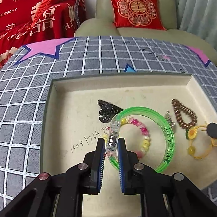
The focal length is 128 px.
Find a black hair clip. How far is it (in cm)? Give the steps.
Location: (107, 110)
Edge pixels: (103, 123), (111, 103)
Apparent size = √((111 - 103)² + (123 - 103)²) = 22 px
True size ≈ 3.1 cm
Depth = focal length · true size / apparent size = 128 · 3.1 / 22 = 18.0 cm
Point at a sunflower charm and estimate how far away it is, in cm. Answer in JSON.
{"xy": [192, 133], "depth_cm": 17.5}
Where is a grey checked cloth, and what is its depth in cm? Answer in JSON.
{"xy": [12, 116], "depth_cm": 18.5}
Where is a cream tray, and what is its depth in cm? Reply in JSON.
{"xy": [69, 96], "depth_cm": 21.8}
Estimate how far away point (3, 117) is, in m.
0.182
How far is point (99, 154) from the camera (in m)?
0.094
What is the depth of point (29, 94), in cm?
21.9
